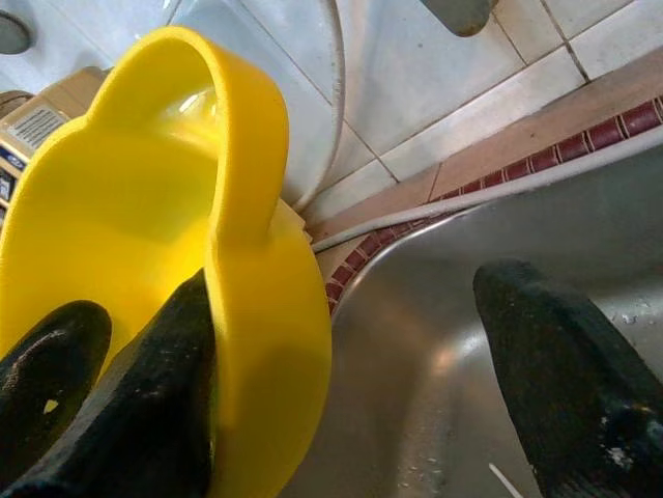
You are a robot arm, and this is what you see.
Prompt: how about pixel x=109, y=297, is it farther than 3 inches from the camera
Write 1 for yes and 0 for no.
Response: 1

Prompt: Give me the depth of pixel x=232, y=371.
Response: 2.6 inches.

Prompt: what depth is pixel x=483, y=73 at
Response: 12.9 inches.

